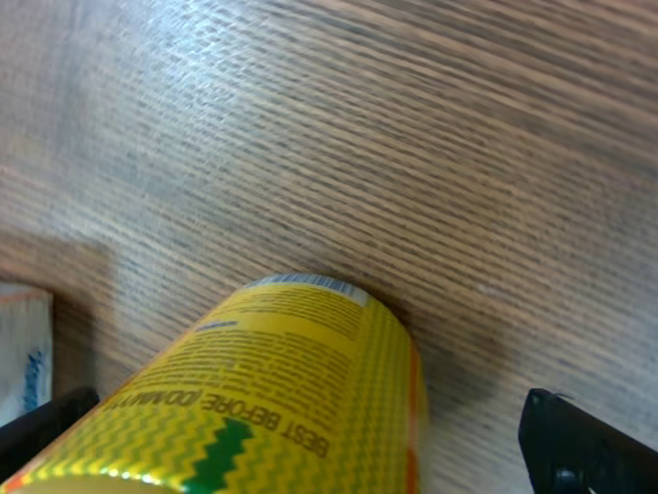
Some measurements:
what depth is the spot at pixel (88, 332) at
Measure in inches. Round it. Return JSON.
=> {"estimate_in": 5}
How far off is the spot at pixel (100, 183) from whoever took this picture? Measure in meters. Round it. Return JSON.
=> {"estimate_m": 0.12}
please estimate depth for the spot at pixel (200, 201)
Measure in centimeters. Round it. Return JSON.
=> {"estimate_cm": 11}
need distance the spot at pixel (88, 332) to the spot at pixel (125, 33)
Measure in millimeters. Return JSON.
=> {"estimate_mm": 84}
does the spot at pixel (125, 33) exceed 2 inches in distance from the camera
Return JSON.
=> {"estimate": true}
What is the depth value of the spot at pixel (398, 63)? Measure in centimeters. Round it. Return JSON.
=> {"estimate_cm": 10}
